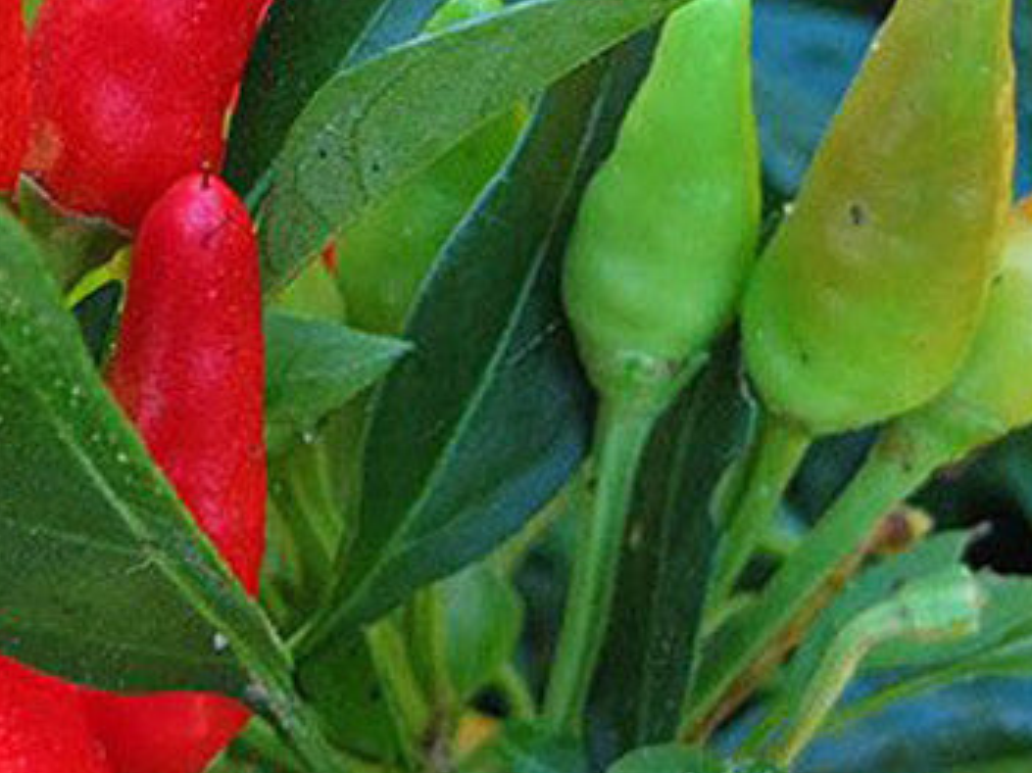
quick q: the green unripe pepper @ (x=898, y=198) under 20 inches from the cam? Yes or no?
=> Yes.
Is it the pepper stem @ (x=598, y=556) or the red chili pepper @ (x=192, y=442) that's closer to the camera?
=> red chili pepper
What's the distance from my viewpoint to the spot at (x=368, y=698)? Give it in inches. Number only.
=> 10.2
